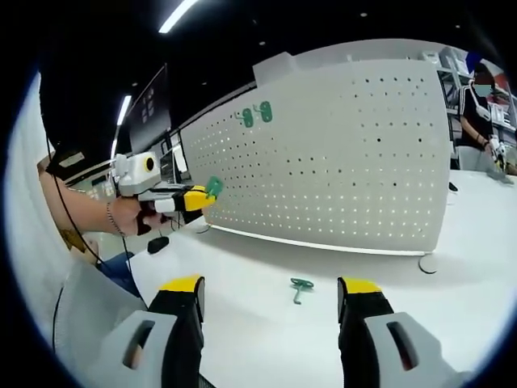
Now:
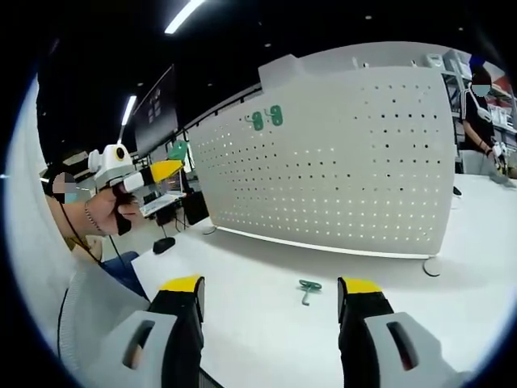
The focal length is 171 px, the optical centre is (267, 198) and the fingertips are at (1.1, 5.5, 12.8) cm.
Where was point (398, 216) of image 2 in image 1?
[392, 212]
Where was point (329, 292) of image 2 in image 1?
[322, 290]
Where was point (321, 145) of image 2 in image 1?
[312, 140]
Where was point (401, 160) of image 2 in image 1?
[394, 154]
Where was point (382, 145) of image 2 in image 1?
[374, 139]
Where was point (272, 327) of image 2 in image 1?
[265, 326]
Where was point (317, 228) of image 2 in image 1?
[310, 225]
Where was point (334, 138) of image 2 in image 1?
[325, 133]
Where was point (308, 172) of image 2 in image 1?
[299, 168]
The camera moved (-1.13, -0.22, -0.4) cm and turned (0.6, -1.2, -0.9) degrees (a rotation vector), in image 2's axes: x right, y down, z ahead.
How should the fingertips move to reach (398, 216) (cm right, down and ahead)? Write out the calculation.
In image 1: (392, 212)
Lens distortion: too large to triangulate
Depth ≈ 25.4 cm
Right of the camera ≈ 24.7 cm
Down from the camera ≈ 3.3 cm
From the fingertips = (right, down, depth) - fingertips = (24.7, 3.3, 25.4) - (1.1, 5.5, 12.8) = (23.6, -2.2, 12.6) cm
Between the fingers? no
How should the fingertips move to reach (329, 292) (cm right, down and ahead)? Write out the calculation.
In image 1: (322, 290)
Lens distortion: too large to triangulate
Depth ≈ 25.9 cm
Right of the camera ≈ 10.9 cm
Down from the camera ≈ 16.6 cm
From the fingertips = (right, down, depth) - fingertips = (10.9, 16.6, 25.9) - (1.1, 5.5, 12.8) = (9.8, 11.1, 13.1) cm
Between the fingers? no
